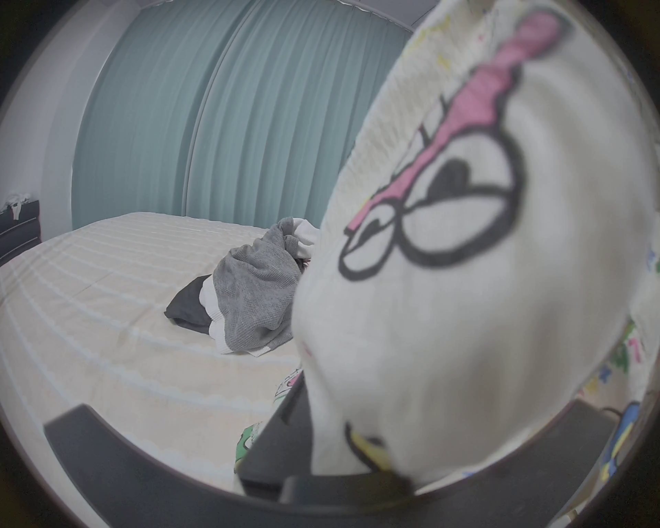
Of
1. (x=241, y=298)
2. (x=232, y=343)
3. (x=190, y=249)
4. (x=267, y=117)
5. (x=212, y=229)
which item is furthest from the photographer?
(x=267, y=117)

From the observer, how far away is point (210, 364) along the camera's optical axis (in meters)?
0.196

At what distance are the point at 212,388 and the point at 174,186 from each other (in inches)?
62.81

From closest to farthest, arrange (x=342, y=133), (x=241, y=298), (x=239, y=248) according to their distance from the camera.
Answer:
(x=241, y=298) → (x=239, y=248) → (x=342, y=133)

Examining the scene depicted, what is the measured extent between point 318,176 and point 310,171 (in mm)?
74

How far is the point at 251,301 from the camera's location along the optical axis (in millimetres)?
252

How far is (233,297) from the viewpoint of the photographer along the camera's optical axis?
0.880ft

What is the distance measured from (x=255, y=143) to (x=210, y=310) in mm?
1382

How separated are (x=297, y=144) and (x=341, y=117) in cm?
45.5

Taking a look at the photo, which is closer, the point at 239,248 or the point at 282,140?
the point at 239,248

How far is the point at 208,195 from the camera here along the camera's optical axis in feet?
3.865

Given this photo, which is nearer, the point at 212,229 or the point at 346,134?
the point at 212,229

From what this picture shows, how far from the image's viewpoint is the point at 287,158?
123.8 cm

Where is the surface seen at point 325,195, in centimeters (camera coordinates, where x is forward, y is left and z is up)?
(143.3, 3.7, 57.1)

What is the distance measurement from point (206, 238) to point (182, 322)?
22.02 inches

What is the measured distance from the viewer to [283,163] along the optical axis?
4.098ft

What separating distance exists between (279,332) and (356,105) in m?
1.770

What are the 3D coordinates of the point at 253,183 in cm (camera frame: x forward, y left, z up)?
(124.6, 59.6, 62.7)

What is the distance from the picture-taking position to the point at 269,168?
124.4 cm

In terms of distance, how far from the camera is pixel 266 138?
3.735ft

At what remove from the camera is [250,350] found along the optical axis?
0.773ft

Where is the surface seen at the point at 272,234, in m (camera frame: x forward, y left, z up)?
(0.412, 0.138, 0.070)

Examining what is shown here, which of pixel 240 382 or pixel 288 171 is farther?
pixel 288 171
